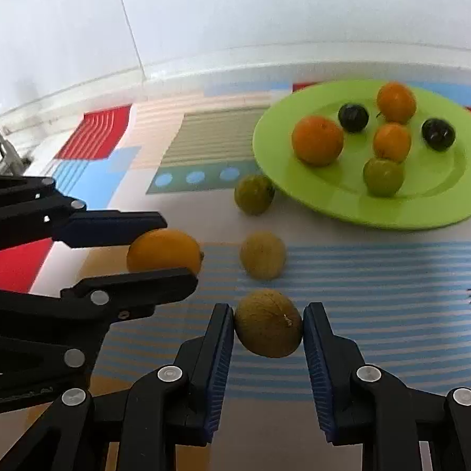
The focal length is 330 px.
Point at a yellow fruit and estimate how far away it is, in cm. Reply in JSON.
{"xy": [162, 249], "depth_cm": 14.0}
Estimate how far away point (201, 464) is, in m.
0.124
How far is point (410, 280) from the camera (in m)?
0.181
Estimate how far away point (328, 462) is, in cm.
12.0
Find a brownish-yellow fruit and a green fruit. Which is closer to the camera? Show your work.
Brownish-yellow fruit: at (261, 251), depth ≈ 18.5 cm
Green fruit: at (382, 175), depth ≈ 21.0 cm
Comparison: 18.5 < 21.0
Closer: brownish-yellow fruit
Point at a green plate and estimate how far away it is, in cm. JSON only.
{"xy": [446, 187], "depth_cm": 21.7}
